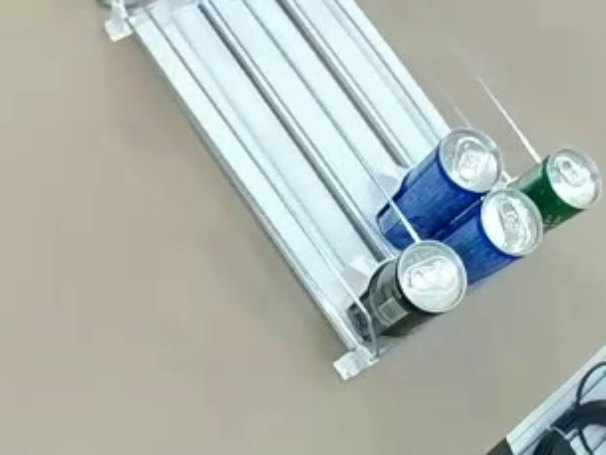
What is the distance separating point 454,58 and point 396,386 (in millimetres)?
348

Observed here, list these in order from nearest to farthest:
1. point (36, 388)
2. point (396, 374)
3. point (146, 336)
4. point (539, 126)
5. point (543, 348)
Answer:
point (36, 388) → point (146, 336) → point (396, 374) → point (543, 348) → point (539, 126)

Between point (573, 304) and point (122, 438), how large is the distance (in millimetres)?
435

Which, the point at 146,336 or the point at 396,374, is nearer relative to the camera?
the point at 146,336

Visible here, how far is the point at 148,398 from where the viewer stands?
0.530m

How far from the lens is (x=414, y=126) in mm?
673

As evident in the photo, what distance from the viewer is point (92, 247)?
55.9 cm

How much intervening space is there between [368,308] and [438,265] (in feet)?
0.246

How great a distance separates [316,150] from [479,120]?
183 mm

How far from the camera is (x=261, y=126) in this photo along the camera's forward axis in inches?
24.83

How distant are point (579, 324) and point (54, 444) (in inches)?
19.12

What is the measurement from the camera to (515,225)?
50.2 centimetres

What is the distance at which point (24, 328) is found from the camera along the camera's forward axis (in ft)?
1.718

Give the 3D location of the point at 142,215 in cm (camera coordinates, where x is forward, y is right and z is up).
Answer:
(57.9, -13.1, 1.1)

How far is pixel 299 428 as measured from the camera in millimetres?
553

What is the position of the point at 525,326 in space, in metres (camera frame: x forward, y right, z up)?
(0.639, 0.205, -0.090)

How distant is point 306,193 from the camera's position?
2.029 ft

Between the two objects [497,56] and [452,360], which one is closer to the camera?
[452,360]

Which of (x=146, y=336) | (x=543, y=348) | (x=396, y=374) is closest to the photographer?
(x=146, y=336)

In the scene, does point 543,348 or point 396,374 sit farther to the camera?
point 543,348

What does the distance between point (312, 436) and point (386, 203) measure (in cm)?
21.3

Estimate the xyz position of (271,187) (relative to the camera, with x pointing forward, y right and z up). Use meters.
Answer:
(0.612, -0.027, 0.034)

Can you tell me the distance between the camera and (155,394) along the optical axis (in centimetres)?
53.3
